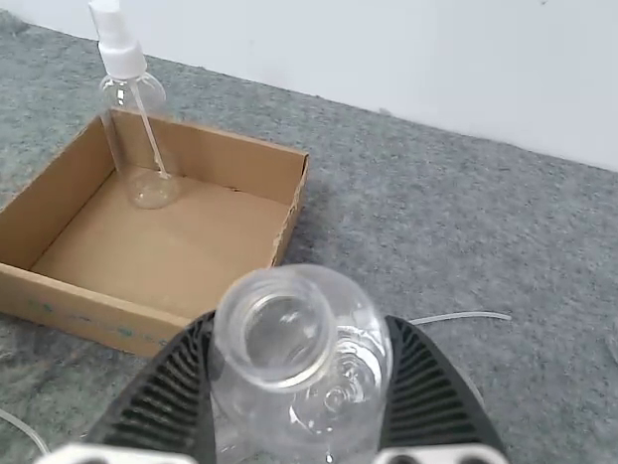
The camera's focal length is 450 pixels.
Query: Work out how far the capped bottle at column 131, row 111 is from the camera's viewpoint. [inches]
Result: 11.2
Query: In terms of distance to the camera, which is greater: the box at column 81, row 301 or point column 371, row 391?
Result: box at column 81, row 301
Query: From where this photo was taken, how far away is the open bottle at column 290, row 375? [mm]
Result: 108
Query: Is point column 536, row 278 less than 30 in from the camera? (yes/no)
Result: Yes.
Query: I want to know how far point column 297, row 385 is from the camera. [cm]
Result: 10.8
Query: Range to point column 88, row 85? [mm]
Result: 412
